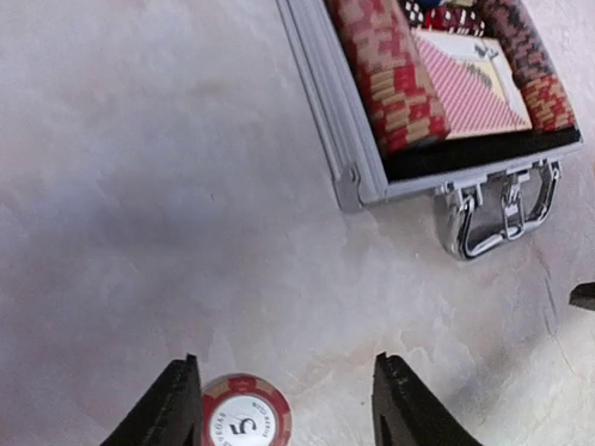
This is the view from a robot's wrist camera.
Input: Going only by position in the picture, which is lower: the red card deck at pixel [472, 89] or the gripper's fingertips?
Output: The gripper's fingertips.
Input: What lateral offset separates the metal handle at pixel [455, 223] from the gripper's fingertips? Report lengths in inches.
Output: 3.3 in to the right.
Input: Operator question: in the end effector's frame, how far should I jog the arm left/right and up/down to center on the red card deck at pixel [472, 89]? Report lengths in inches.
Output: 4.2 in to the right; 1.2 in up.
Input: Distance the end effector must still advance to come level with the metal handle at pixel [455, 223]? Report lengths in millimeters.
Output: 96 mm.
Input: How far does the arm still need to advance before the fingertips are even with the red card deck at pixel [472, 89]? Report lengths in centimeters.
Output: 15.1 cm.
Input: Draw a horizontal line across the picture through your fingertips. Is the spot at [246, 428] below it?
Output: Yes.
